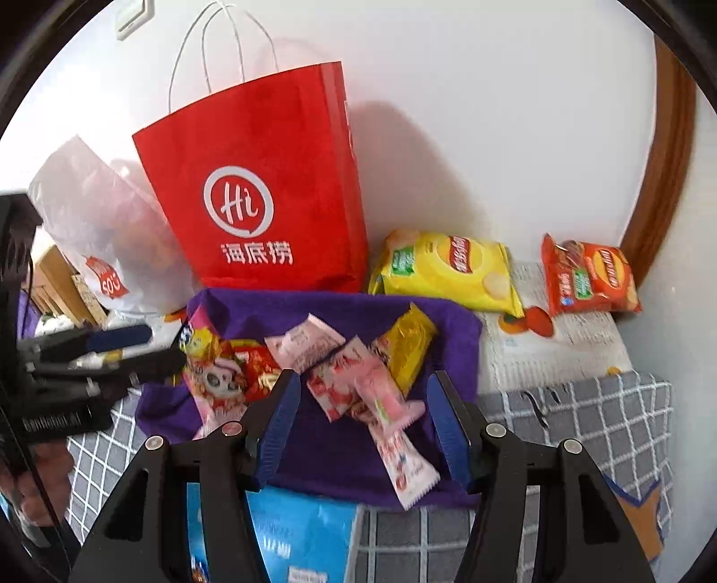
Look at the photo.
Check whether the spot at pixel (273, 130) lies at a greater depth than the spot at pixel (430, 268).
no

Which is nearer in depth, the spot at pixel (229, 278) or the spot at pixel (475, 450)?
the spot at pixel (475, 450)

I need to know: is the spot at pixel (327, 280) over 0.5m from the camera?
no

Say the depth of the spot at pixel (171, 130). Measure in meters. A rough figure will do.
~0.18m

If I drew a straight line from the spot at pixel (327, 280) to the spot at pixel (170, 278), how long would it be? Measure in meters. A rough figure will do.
~0.24m

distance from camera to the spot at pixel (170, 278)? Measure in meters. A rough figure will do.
~0.33m

